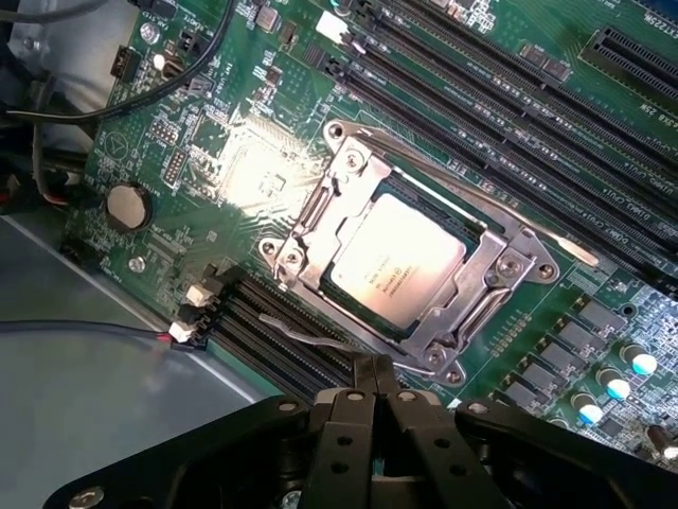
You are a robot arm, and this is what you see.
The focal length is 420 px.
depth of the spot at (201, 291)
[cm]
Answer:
Depth: 17.3 centimeters.
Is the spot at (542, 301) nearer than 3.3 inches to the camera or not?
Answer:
Nope
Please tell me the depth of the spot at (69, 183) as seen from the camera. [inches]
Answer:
Approximately 8.1 inches.
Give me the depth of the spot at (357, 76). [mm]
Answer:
The depth is 150 millimeters.
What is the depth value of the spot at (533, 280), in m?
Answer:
Looks like 0.153 meters.
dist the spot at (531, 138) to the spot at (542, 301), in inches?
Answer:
It's about 2.4 inches.
